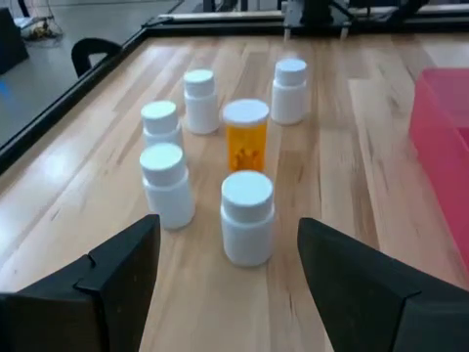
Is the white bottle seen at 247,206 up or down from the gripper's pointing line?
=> Down.
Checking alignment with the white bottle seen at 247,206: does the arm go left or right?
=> Right.
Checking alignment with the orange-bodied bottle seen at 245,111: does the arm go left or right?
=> Right.
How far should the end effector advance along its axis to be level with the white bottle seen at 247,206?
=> 9 cm.
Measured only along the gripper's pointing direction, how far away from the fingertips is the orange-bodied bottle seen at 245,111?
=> 21 cm.
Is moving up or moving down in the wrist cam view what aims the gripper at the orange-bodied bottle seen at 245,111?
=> Up.
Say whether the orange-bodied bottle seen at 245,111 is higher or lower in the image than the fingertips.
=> Higher.
